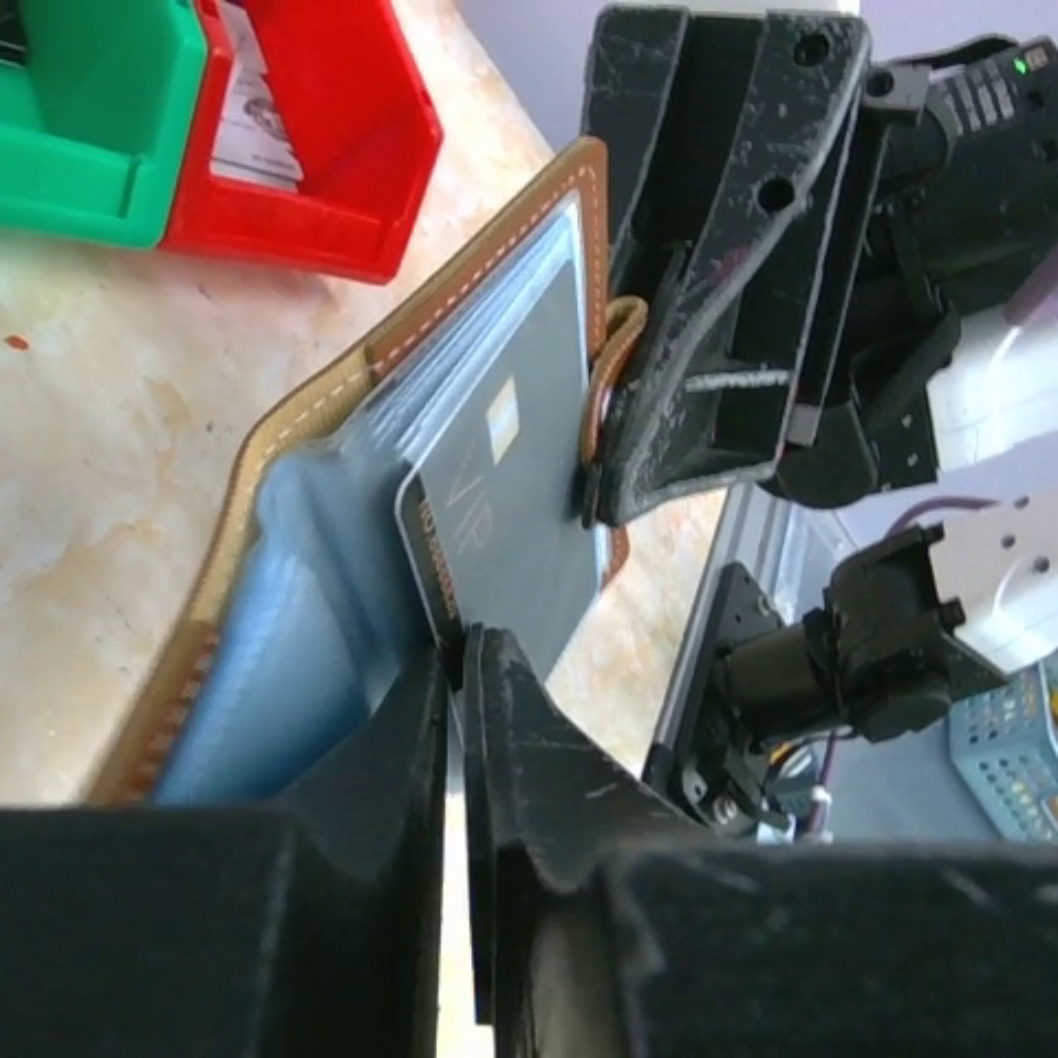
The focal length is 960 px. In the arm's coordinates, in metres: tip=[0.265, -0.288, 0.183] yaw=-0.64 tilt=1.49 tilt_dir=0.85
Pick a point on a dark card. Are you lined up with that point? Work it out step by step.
Dark card: at (497, 538)
Where the gripper would land if lowered vertically: (470, 652)
Gap right in the image: about -0.004 m
Gap up in the image: about 0.015 m
Image right, in the arm's axes = (cos(yaw), sin(yaw)) = (cos(-0.64), sin(-0.64)) = (0.802, -0.597)
Image up, in the arm's axes = (-sin(yaw), cos(yaw)) = (0.597, 0.802)
Move = gap right * image right + gap up * image up = -0.004 * (0.802, -0.597) + 0.015 * (0.597, 0.802) = (0.006, 0.014) m
New position = tip + move = (0.265, -0.288) + (0.006, 0.014) = (0.271, -0.274) m
Length of the move = sqrt(0.006^2 + 0.014^2) = 0.015 m
Lined up (within 0.02 m)? 0.015 < 0.02, so yes
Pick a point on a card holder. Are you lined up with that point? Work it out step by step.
Card holder: at (287, 649)
Where the gripper would land if lowered vertically: (470, 652)
Gap right in the image: about -0.040 m
Gap up in the image: about -0.017 m
Image right, in the arm's axes = (cos(yaw), sin(yaw)) = (cos(-0.64), sin(-0.64)) = (0.802, -0.597)
Image up, in the arm's axes = (-sin(yaw), cos(yaw)) = (0.597, 0.802)
Move = gap right * image right + gap up * image up = -0.040 * (0.802, -0.597) + (-0.017) * (0.597, 0.802) = (-0.042, 0.010) m
New position = tip + move = (0.265, -0.288) + (-0.042, 0.010) = (0.223, -0.278) m
Length of the move = sqrt((-0.042)^2 + 0.010^2) = 0.043 m
Lined up (within 0.02 m)? 0.043 >= 0.02, so no
